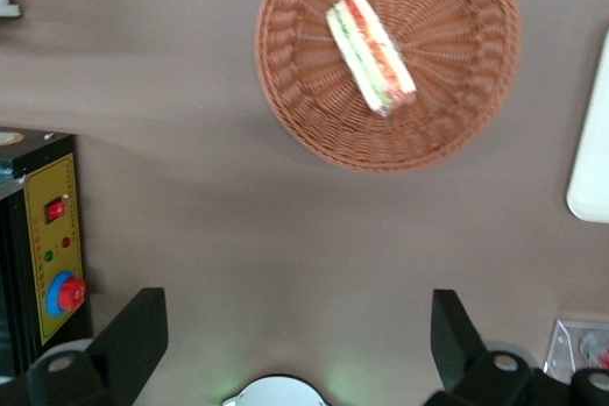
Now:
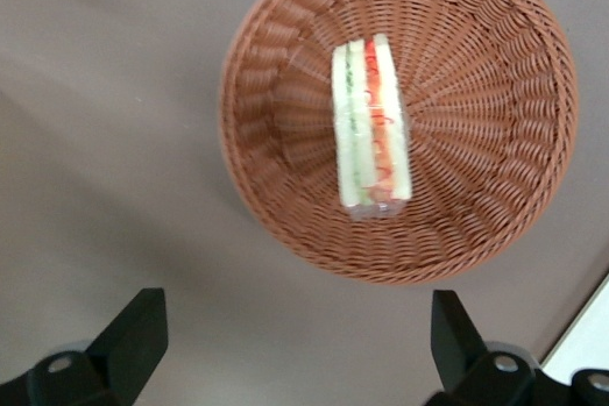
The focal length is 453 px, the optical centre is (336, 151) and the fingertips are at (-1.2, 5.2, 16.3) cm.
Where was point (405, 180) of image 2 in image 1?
[408, 78]
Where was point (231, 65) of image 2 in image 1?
[260, 53]
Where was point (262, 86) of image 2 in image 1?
[286, 61]
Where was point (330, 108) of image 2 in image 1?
[339, 57]
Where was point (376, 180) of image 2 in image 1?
[388, 84]
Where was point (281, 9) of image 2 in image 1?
[280, 1]
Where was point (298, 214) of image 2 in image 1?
[347, 142]
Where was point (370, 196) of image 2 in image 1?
[388, 96]
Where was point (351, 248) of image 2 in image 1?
[393, 151]
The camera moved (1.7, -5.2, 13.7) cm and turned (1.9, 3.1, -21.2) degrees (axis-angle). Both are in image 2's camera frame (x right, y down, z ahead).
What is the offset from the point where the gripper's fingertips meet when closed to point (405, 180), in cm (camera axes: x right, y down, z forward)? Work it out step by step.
Same point in image 1: (408, 78)
Lens distortion: small
Corrected for the turn = (408, 78) rotated by (-1.9, -3.1, 21.2) degrees = (402, 120)
Disparity in y = 120 - 180 = -60 px
Pixels from centre = 120 - 151 = -31 px
Depth = (focal length × move down - pixels from centre × move ahead) / disparity = (453 × (-5.2) - (-31) × 13.7) / (-60) = (-2355.6 - (-424.7)) / (-60) = -1930.9 / (-60) = 32.2 cm
Right of the camera = (x - centre x) × depth / focal length = (405 - 336) × 32.2 / 453 = 4.9 cm
Down from the camera = (y - centre y) × depth / focal length = (180 - 151) × 32.2 / 453 = 2.1 cm
From the fingertips = (right, down, depth) - fingertips = (4.9, 2.1, 32.2) - (-1.2, 5.2, 16.3) = (6.1, -3.1, 15.9) cm
Between the fingers? no
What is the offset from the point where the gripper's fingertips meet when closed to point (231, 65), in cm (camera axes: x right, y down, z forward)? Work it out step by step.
Same point in image 1: (260, 53)
Lens distortion: small
Corrected for the turn = (260, 53) rotated by (-1.9, -3.1, 21.2) degrees = (274, 42)
Disparity in x = 274 - 231 = 43 px
Pixels from centre = 274 - 336 = -62 px
Depth = (focal length × move right - pixels from centre × move ahead) / disparity = (453 × 1.7 - (-62) × 13.7) / 43 = (770.1 - (-849.4)) / 43 = 1619.5 / 43 = 37.7 cm
Right of the camera = (x - centre x) × depth / focal length = (231 - 336) × 37.7 / 453 = -8.7 cm
Down from the camera = (y - centre y) × depth / focal length = (65 - 151) × 37.7 / 453 = -7.2 cm
From the fingertips = (right, down, depth) - fingertips = (-8.7, -7.2, 37.7) - (-1.2, 5.2, 16.3) = (-7.5, -12.4, 21.4) cm
Between the fingers? no
